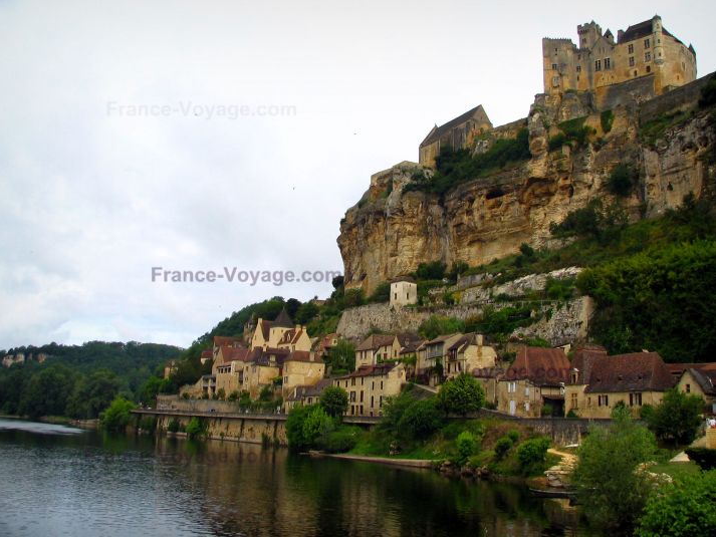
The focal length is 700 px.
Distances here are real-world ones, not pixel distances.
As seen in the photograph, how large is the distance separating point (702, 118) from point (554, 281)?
19.9 meters

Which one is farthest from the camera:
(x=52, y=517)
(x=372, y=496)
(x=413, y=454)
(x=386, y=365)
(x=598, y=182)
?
(x=598, y=182)

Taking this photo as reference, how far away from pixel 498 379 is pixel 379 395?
12.9 meters

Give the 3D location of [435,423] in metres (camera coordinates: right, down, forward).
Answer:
(5.58, 11.16, 50.32)

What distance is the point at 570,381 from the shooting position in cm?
4772

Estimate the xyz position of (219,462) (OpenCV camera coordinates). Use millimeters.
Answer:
(-10388, 14532, 52291)

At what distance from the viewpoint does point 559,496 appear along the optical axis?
37.3 meters

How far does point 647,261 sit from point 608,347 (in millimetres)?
7564

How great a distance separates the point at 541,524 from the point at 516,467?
38.1ft

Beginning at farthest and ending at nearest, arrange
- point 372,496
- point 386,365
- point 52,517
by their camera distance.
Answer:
point 386,365 > point 372,496 > point 52,517

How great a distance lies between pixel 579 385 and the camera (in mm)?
46755

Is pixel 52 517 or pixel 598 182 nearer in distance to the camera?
pixel 52 517

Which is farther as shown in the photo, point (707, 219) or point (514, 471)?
point (707, 219)

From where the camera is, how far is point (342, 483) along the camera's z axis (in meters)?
41.3

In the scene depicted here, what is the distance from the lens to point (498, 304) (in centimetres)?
6719

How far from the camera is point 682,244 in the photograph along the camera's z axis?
180 ft

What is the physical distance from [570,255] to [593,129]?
18.4m

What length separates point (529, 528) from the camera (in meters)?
29.6

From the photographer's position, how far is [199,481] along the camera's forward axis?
42.3 metres

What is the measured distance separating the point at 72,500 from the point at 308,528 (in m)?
13.6

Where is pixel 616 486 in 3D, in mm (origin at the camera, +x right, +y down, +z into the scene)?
(10108, 8536, 27318)

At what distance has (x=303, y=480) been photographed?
42.4 metres

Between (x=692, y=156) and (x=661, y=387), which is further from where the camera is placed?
(x=692, y=156)
